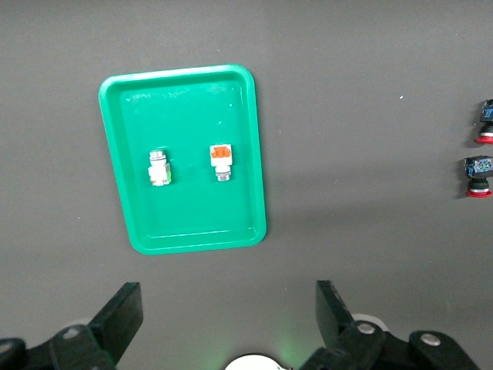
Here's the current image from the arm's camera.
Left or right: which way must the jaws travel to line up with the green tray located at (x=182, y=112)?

left

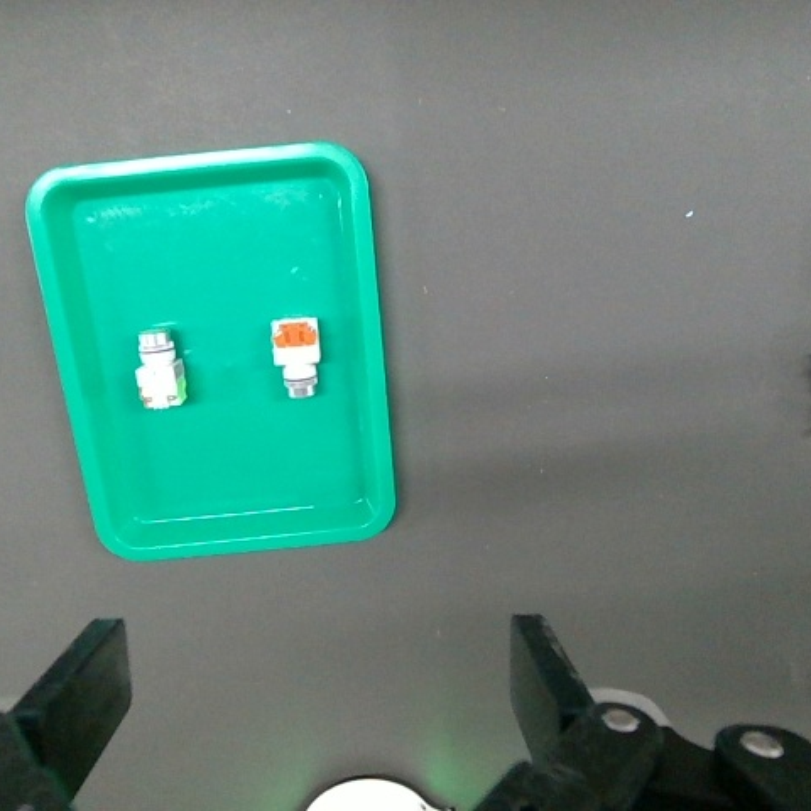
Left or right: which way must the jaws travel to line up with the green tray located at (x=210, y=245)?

left

